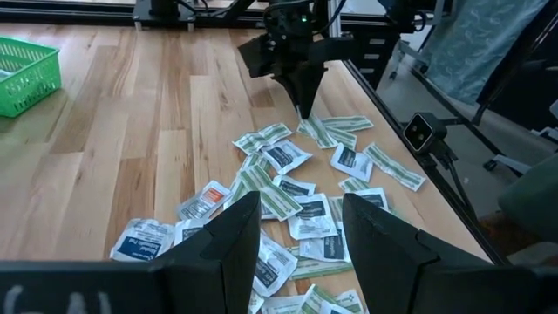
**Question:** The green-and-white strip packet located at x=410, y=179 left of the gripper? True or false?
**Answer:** false

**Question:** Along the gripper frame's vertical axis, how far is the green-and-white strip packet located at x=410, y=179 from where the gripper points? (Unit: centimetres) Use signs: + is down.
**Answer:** 10.2

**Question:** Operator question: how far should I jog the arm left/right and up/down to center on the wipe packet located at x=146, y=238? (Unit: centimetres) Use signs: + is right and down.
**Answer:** -14.6, 11.6

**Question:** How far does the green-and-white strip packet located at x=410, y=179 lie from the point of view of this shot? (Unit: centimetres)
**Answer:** 38.6

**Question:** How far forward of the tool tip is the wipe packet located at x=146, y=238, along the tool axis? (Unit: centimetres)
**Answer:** 14.1

